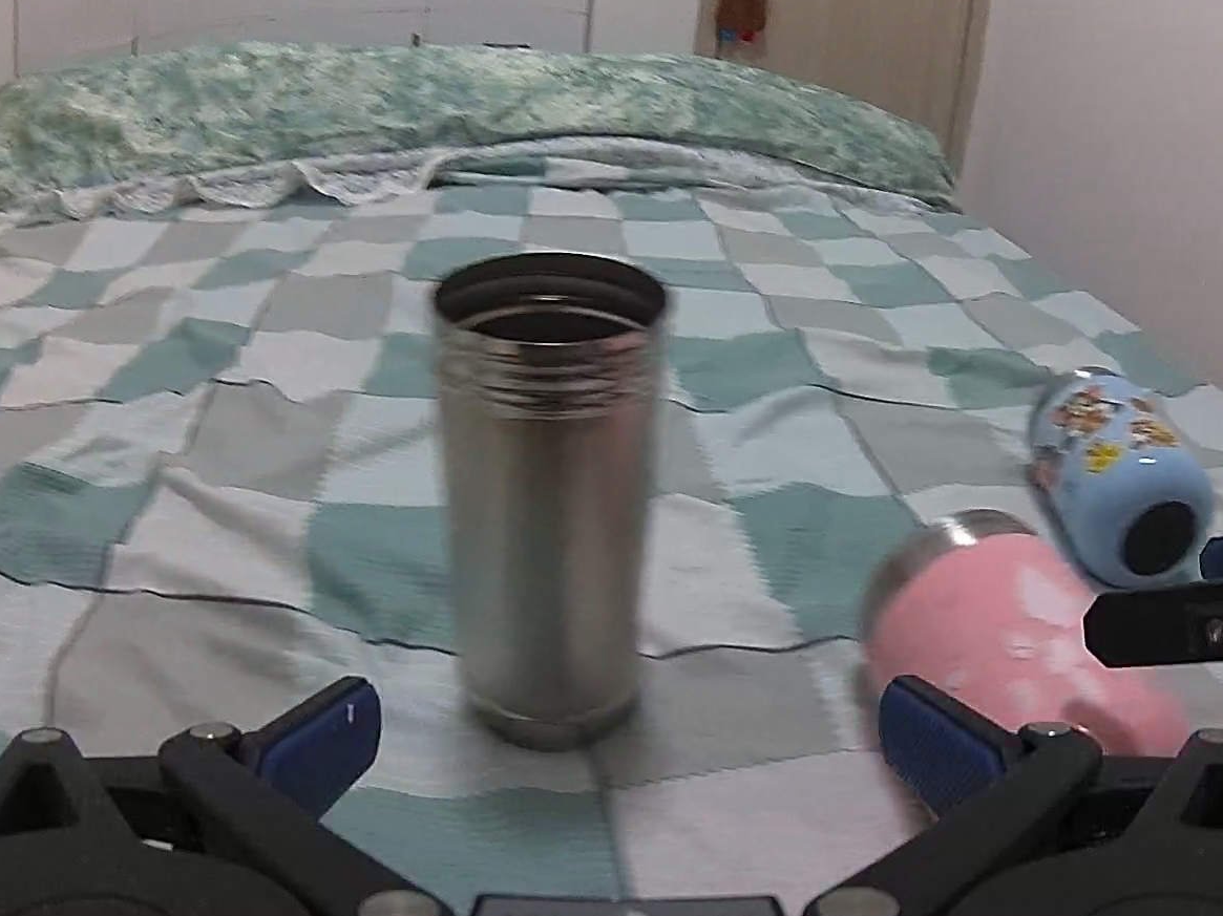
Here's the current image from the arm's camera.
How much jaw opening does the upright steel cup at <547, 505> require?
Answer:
Roughly 5.6 centimetres
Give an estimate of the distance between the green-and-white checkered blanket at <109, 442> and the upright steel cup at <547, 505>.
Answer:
Roughly 32.3 centimetres
